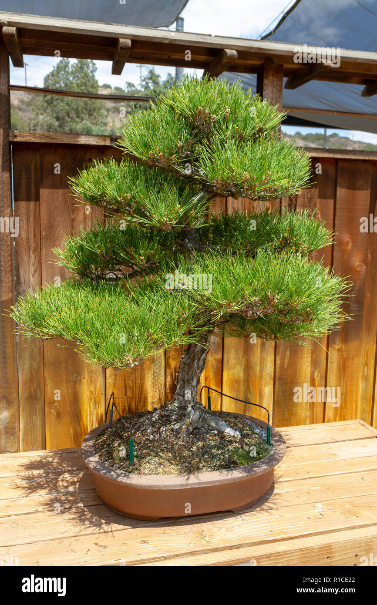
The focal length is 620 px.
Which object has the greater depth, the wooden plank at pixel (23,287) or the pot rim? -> wooden plank
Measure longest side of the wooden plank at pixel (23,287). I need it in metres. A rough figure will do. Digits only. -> 1.0
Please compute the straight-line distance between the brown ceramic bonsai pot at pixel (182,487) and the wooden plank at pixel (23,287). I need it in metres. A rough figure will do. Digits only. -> 0.9
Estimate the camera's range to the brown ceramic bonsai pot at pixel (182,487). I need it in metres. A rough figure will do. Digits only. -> 1.6
